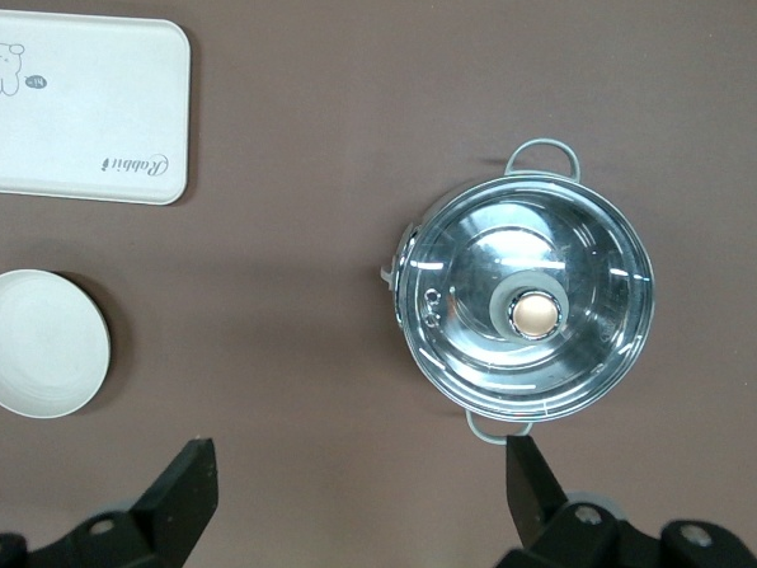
Is the fingertip distance to the pot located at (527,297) shorter than 10 centimetres?
[1] No
[2] Yes
=> 1
